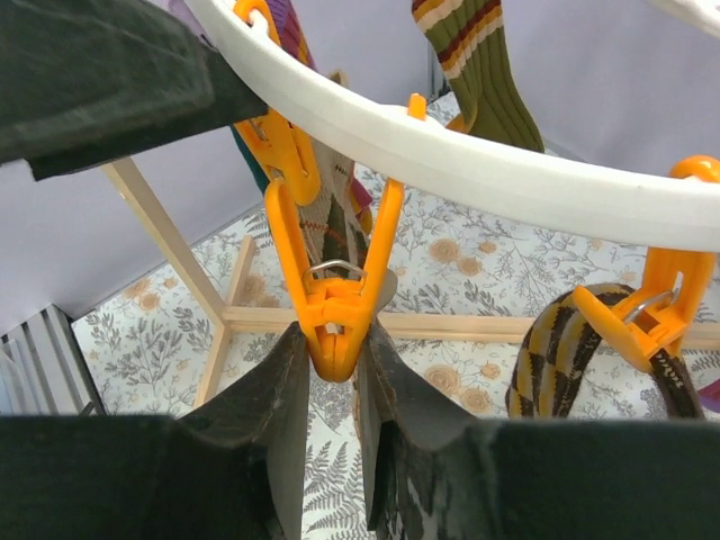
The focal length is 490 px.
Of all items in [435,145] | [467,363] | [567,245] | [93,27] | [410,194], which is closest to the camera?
[93,27]

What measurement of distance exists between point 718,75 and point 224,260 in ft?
2.02

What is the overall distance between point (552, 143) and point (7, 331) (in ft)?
2.74

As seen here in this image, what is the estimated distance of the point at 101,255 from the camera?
0.68m

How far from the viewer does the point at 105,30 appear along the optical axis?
2.96 inches

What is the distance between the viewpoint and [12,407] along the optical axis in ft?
1.91

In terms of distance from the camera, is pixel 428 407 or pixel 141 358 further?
pixel 141 358

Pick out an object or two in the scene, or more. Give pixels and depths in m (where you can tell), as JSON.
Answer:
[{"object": "orange peg", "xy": [333, 305], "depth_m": 0.123}, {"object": "dark striped sock", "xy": [558, 339]}, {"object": "argyle sock", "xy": [326, 225]}]

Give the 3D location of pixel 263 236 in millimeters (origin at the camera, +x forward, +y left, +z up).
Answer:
(698, 139, 48)

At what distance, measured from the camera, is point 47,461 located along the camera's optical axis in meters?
0.03

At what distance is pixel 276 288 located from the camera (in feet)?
2.11

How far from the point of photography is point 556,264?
2.016 feet

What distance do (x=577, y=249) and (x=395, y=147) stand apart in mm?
588

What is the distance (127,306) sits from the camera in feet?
2.15

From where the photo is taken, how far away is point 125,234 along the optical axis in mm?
684

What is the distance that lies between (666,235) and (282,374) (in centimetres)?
7.8

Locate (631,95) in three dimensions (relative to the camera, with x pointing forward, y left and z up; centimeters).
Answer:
(60.8, -33.1, 21.4)

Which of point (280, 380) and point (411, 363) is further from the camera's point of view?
point (411, 363)
